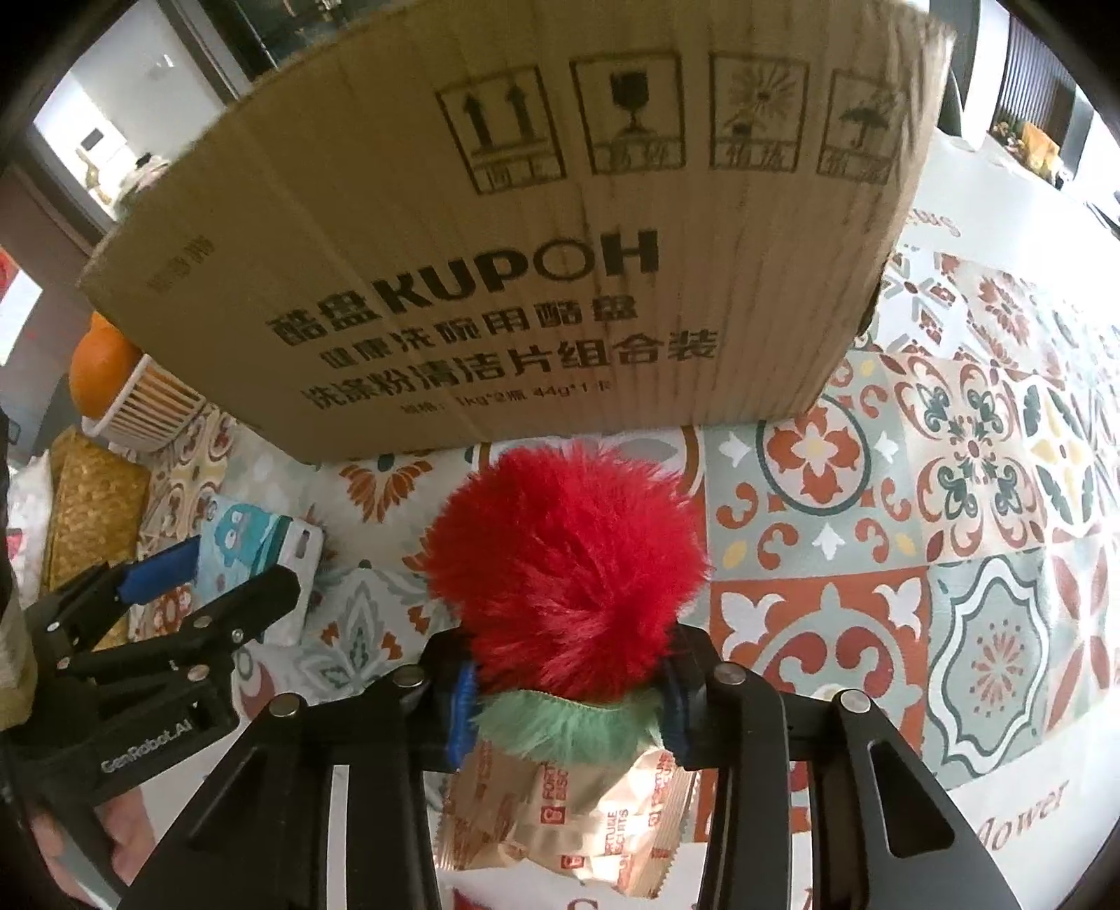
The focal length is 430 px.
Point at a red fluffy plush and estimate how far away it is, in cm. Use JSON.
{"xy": [565, 563], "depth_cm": 8.2}
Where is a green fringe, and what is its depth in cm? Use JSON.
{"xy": [526, 724], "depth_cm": 7.2}
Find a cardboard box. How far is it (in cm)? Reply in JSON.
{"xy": [480, 219], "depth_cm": 7.1}
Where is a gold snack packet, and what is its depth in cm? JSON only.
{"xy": [593, 822], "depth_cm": 9.6}
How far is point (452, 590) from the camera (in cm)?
9.3
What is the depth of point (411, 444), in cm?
17.1
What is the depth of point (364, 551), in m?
0.173
